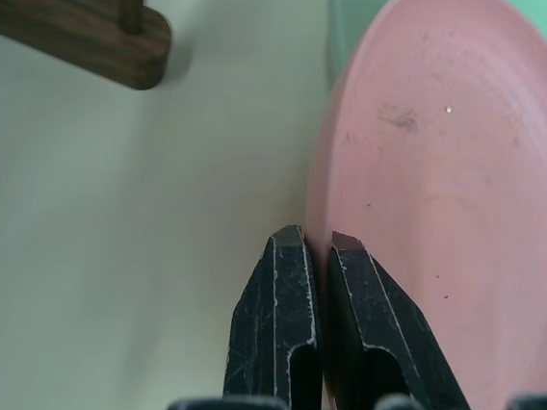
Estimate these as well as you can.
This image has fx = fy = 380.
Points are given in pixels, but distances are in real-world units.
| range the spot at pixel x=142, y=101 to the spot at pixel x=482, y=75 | 5.7 inches |
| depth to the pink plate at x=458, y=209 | 5.7 inches |
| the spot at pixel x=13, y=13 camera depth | 5.3 inches |
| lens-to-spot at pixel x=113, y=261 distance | 5.3 inches |
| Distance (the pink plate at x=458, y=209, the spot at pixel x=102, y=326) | 5.4 inches |
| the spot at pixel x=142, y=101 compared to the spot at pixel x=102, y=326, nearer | the spot at pixel x=102, y=326 |
